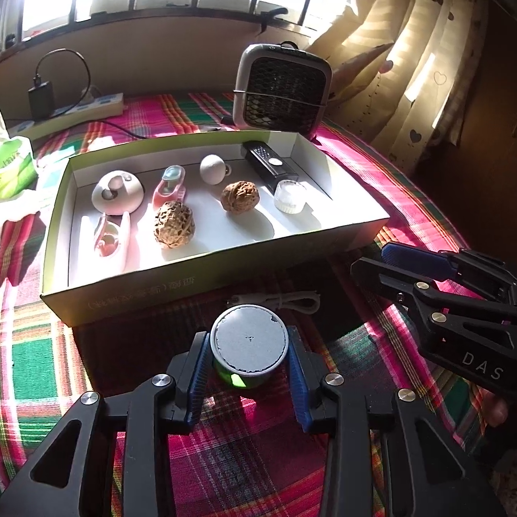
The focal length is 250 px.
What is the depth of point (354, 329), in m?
0.150
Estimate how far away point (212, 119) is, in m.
0.322
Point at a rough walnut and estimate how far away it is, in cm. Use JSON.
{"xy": [238, 198], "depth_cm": 17.3}
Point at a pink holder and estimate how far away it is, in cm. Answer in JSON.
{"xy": [170, 189], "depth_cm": 17.2}
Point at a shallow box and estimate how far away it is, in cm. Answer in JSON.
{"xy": [230, 248], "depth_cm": 11.9}
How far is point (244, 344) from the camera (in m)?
0.102
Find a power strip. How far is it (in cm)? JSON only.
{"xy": [103, 106], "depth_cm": 28.2}
